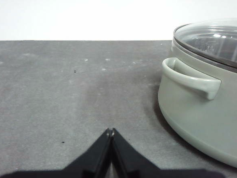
<question>How far left/right must the TCP travel to sit in line with the pot at pixel (200,101), in cm? Roughly is fine. Use signs: + is left.</question>
<answer>-11</answer>
<question>Estimate depth: the pot at pixel (200,101). I need it in cm. Roughly is fine.</question>
<answer>22</answer>
